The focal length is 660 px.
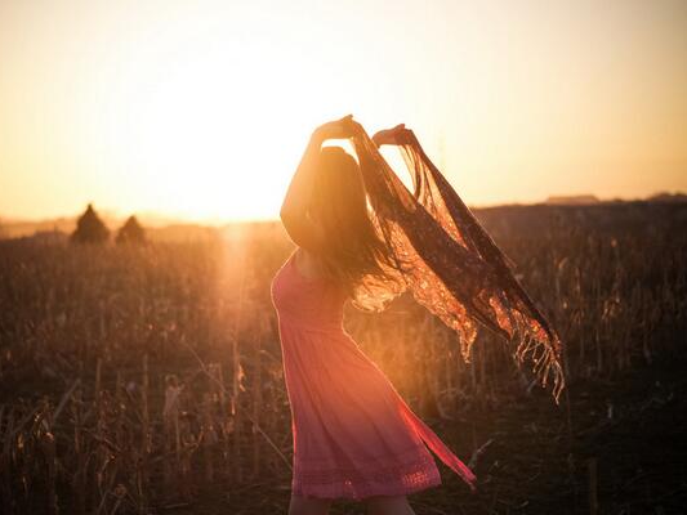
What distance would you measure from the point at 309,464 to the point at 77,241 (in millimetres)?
22558

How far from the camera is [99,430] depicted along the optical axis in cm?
401

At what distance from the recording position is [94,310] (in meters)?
9.67

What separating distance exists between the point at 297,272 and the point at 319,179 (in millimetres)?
385

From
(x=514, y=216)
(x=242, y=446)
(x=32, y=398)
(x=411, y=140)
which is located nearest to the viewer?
(x=411, y=140)

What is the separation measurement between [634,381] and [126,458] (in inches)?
173

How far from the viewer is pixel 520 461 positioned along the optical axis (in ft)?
14.6

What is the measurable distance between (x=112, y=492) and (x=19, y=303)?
23.9 ft

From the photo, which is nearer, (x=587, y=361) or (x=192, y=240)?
(x=587, y=361)

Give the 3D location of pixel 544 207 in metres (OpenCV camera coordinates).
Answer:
(12.07, -2.98, 39.62)

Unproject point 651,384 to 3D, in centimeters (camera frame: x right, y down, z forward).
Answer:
(271, 112, 582)

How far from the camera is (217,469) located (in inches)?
176

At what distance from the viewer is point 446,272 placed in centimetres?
275

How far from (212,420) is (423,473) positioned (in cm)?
267

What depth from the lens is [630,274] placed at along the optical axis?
10765mm

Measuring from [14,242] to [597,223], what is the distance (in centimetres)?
2465

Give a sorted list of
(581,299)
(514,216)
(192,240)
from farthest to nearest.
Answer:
(514,216)
(192,240)
(581,299)

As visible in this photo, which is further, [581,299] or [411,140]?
[581,299]

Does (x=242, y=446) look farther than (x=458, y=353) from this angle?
No

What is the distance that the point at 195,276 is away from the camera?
43.6ft

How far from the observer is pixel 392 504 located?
8.07 feet

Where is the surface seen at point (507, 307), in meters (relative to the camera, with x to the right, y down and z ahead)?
(0.70, 0.21, 2.84)

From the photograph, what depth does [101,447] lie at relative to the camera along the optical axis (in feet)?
12.8
